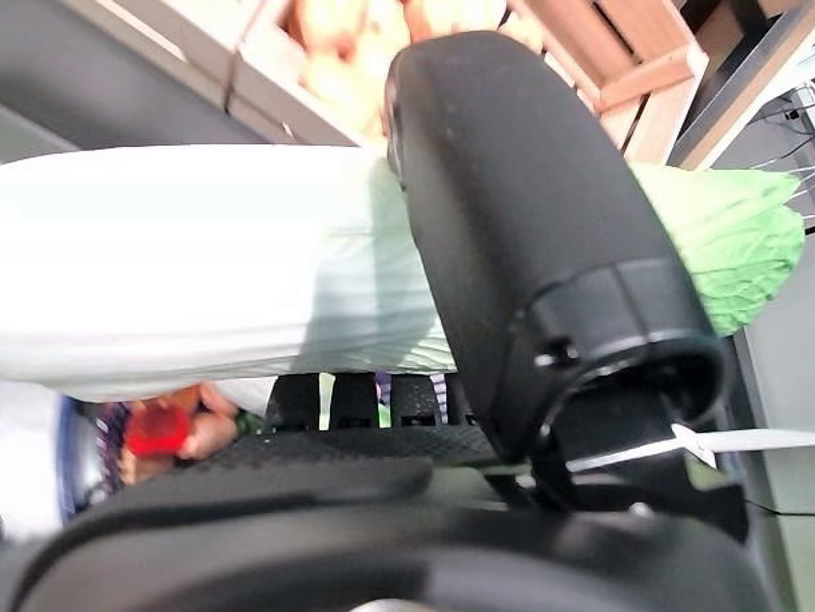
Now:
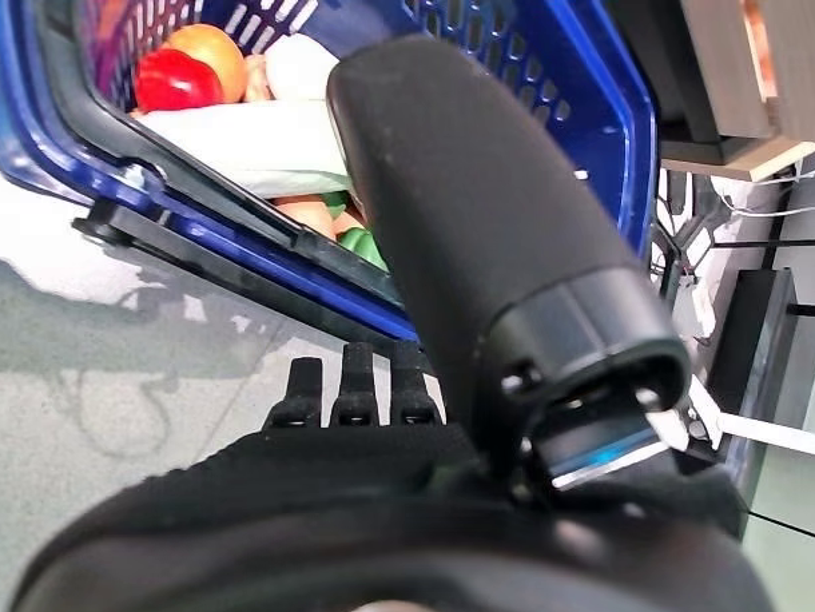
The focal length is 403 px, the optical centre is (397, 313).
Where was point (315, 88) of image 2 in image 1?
[245, 382]
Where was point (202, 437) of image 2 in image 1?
out of view
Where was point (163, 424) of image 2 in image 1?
out of view
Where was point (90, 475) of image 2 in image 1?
out of view
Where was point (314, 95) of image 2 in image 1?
[246, 386]
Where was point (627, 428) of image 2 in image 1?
on the gripper
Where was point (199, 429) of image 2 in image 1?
out of view
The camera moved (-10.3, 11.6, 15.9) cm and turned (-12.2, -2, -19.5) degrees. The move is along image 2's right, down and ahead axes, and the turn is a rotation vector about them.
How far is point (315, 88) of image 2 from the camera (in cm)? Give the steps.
In image 1: (245, 382)
Lens distortion: small
With the camera's turn undone = (245, 382) rotated by (12.2, 2, 19.5) degrees = (261, 245)
Shift in y = 245 − 88 = 157 px
Pixels from centre = 245 − 313 = -68 px
Depth = (focal length × move down − pixels from centre × move ahead) / shift = (403 × 11.6 − (-68) × 15.9) / 157 = (4674.8 − (-1081.2)) / 157 = 5756 / 157 = 36.7 cm
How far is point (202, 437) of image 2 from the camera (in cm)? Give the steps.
In image 1: out of view, so can't triangulate
Depth ≈ 51.2 cm
